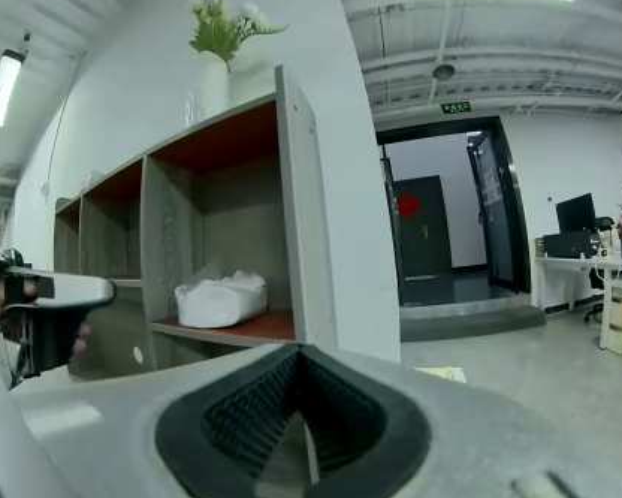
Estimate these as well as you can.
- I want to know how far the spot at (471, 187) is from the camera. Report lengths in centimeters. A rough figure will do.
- 300 centimeters.
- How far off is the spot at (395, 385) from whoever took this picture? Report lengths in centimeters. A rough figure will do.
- 7 centimeters.
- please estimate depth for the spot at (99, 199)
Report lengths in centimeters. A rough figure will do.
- 44 centimeters.
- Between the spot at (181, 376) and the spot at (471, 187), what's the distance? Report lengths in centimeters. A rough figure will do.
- 399 centimeters.
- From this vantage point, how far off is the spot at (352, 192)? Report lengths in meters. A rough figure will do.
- 0.33 meters.
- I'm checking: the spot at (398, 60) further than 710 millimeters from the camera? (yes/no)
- Yes.
